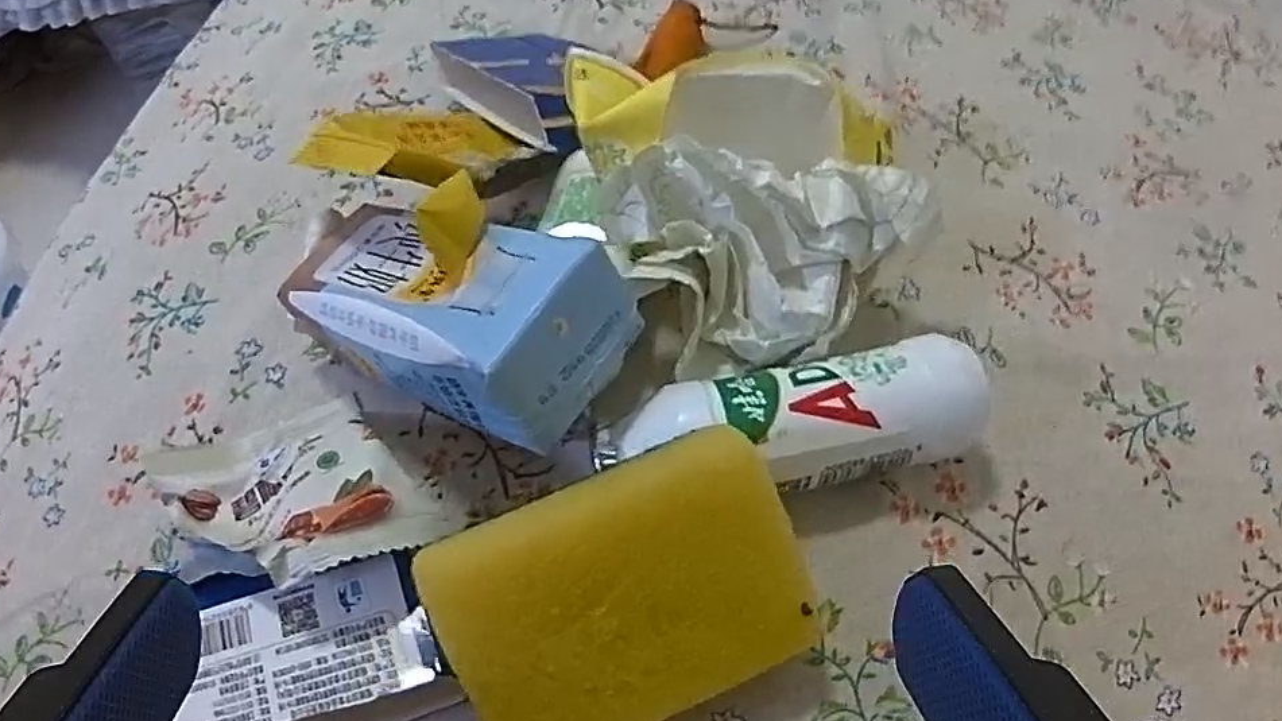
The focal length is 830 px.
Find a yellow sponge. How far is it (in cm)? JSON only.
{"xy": [615, 604], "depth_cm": 18.2}
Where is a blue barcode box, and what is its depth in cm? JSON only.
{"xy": [305, 659], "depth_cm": 20.0}
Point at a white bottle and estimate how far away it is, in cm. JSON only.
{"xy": [831, 407], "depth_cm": 21.5}
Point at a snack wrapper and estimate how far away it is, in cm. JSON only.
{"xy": [275, 491], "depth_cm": 24.2}
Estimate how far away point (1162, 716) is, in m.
0.17
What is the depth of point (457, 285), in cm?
22.8
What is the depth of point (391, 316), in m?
0.23
